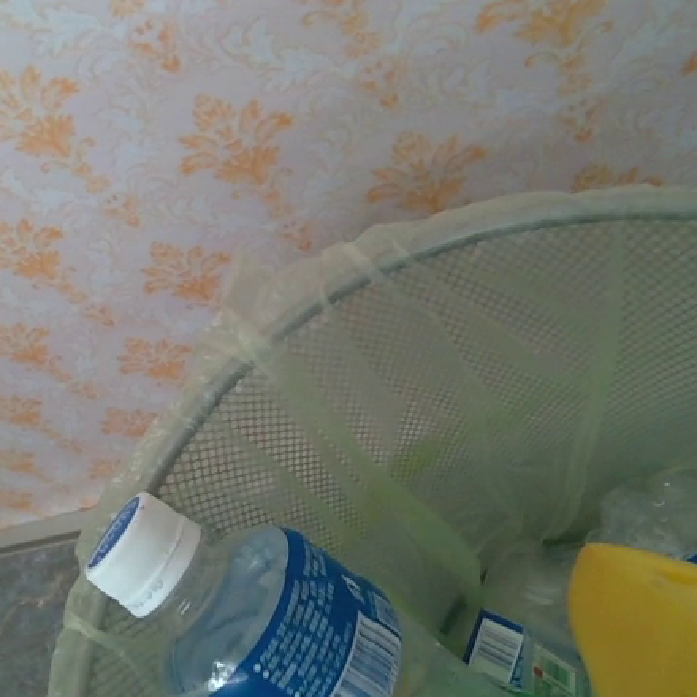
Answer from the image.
**Pushing the blue-labelled bottle @ (274, 637) in a straight line until it touches the white cap @ (144, 555): which way does the blue-labelled bottle @ (274, 637) travel in the camera's view, left or right?
A. right
B. left**
B.

**If this photo were mirrored by mistake, on which side of the white cap @ (144, 555) would the blue-labelled bottle @ (274, 637) appear, left or right?
A. right
B. left**
B.

